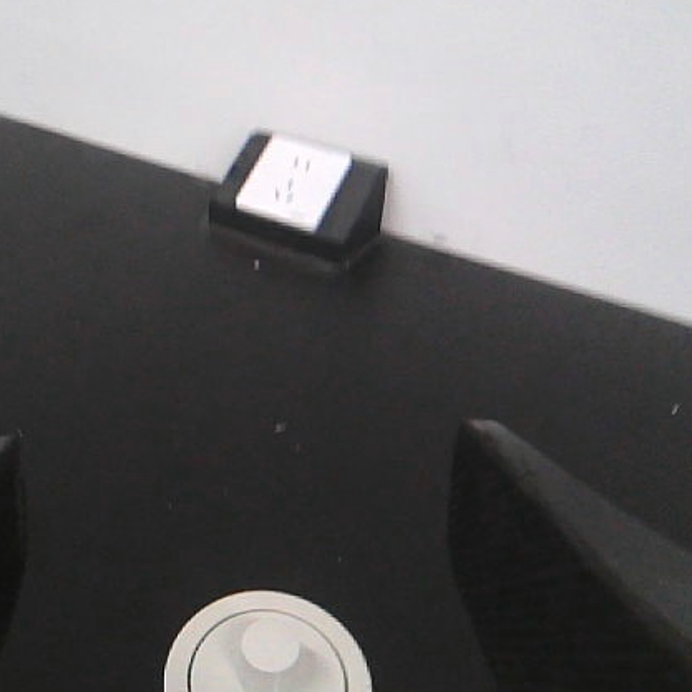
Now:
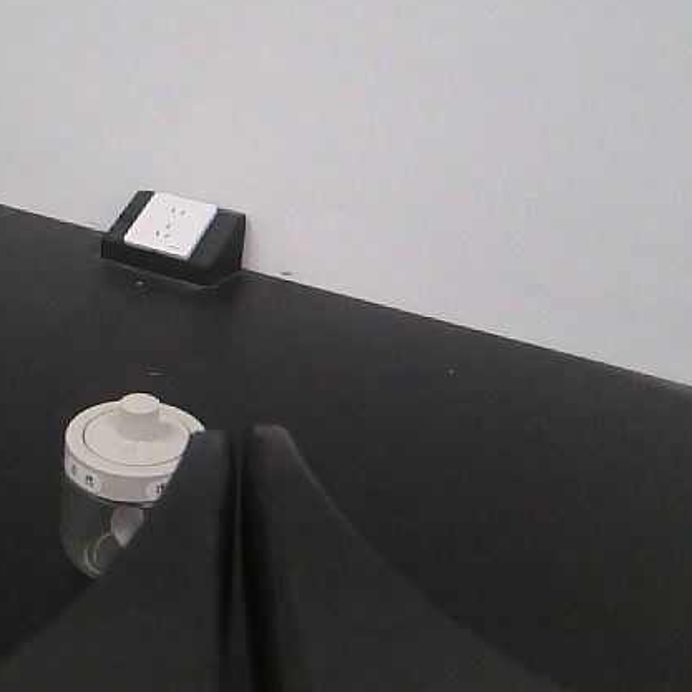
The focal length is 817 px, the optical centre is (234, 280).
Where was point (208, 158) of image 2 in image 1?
[339, 93]
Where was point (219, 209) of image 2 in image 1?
[354, 160]
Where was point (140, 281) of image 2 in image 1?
[257, 260]
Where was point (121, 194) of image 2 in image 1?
[234, 133]
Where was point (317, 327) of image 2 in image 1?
[487, 332]
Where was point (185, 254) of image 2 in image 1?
[312, 224]
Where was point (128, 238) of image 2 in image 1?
[242, 200]
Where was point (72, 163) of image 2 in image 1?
[171, 95]
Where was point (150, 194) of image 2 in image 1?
[266, 140]
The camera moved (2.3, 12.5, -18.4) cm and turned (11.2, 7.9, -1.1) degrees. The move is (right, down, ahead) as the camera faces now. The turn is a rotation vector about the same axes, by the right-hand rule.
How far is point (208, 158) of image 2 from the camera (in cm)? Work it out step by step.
Same point in image 1: (339, 93)
Lens distortion: small
Corrected for the turn = (339, 93) rotated by (-11.2, -7.9, 1.1) degrees = (226, 258)
Parallax in y = 258 - 158 = 100 px
Pixels from centre = 258 - 280 = -22 px
Depth = (focal length * move down - pixels from centre * move ahead) / parallax = (817 * 12.5 - (-22) * (-18.4)) / 100 = (10212.5 - 404.8) / 100 = 9807.7 / 100 = 98.1 cm
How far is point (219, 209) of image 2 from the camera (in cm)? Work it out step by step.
Same point in image 1: (354, 160)
Lens distortion: small
Corrected for the turn = (354, 160) rotated by (-11.2, -7.9, 1.1) degrees = (240, 322)
Parallax in y = 322 - 209 = 113 px
Pixels from centre = 322 - 280 = 42 px
Depth = (focal length * move down - pixels from centre * move ahead) / parallax = (817 * 12.5 - 42 * (-18.4)) / 113 = (10212.5 - (-772.8)) / 113 = 10985.3 / 113 = 97.2 cm
